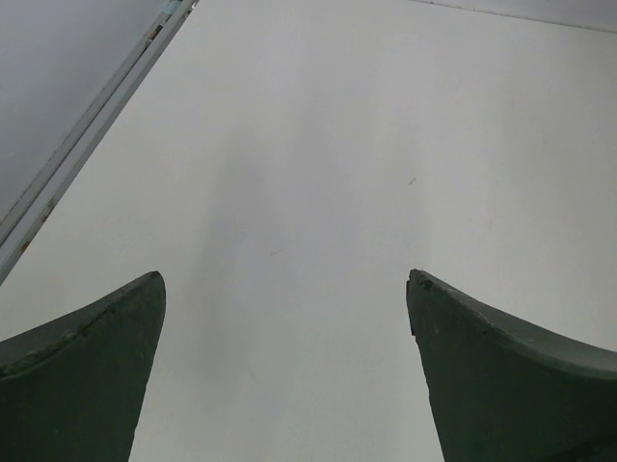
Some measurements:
Operator: What's the range from the camera to the metal frame rail located at 52,184?
a) 3.0 cm
b) 14.2 cm
c) 31.0 cm
d) 6.5 cm
Robot: c) 31.0 cm
Operator: Measure the straight-line distance from the metal frame rail located at 52,184 to the spot at 91,158.
a) 3.9 cm
b) 5.5 cm
Robot: a) 3.9 cm
Operator: How far off is the spot at 225,60 from whoever took this picture?
a) 21.3 cm
b) 37.7 cm
c) 117.5 cm
d) 66.5 cm
Robot: b) 37.7 cm
Operator: Which is further off, the spot at 147,54 or the spot at 91,158?
a) the spot at 147,54
b) the spot at 91,158
Robot: a) the spot at 147,54
Operator: how far between the spot at 573,158 and the spot at 50,91
a) 78.4 cm
b) 42.8 cm
c) 143.7 cm
Robot: b) 42.8 cm
Operator: Estimate the distance from the camera to the spot at 573,158.
a) 21.5 cm
b) 33.5 cm
Robot: b) 33.5 cm
Operator: How far from the camera would you say the spot at 395,112 is?
a) 35.4 cm
b) 13.6 cm
c) 21.9 cm
d) 8.4 cm
Robot: a) 35.4 cm
